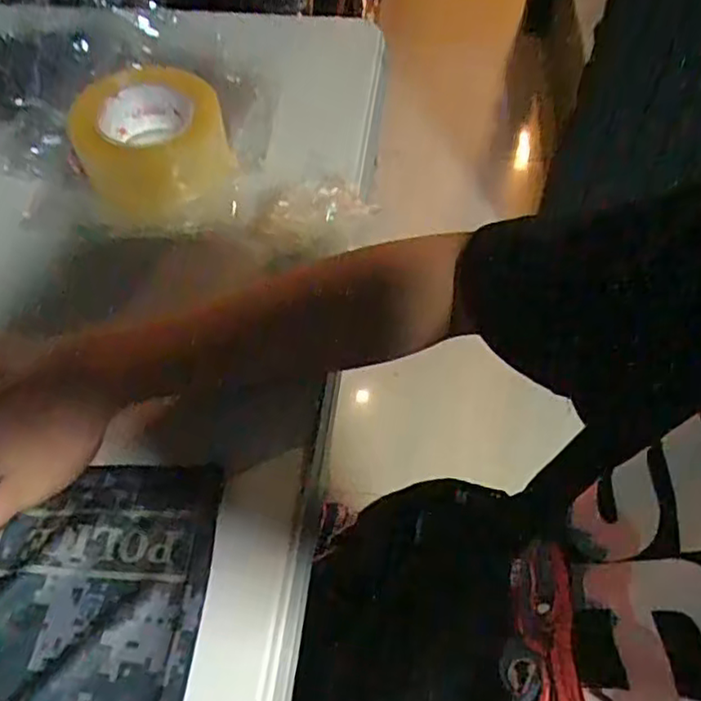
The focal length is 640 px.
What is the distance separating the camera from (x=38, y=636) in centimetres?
33.8

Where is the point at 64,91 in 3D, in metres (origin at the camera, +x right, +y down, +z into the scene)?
(-0.261, -0.237, 0.590)

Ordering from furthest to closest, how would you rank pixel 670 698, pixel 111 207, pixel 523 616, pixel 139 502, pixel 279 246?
pixel 111 207 → pixel 279 246 → pixel 139 502 → pixel 523 616 → pixel 670 698

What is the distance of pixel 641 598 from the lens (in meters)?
0.214

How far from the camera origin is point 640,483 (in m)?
0.236

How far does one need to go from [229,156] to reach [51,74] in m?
0.196

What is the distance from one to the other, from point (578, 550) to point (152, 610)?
227mm

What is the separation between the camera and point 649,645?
209 mm

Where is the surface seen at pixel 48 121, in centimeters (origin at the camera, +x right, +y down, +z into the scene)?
(-27.2, -20.6, 58.0)

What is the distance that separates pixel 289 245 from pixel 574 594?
316 mm

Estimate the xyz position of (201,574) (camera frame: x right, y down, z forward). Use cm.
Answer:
(-8.1, 12.2, 35.0)

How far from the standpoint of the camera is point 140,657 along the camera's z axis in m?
0.332

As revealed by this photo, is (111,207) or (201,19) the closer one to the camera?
(111,207)

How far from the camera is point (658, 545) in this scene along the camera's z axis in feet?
0.722

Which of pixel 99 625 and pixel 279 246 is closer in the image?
pixel 99 625

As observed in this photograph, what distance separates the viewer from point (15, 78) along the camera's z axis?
588 mm

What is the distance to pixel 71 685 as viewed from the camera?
325 mm

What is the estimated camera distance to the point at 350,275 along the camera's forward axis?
444 mm

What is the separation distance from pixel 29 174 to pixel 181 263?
0.575 feet

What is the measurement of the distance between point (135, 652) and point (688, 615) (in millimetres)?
265

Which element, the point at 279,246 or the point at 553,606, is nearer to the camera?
the point at 553,606

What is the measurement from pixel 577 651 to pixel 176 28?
627mm

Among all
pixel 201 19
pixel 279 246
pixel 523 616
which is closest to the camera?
pixel 523 616
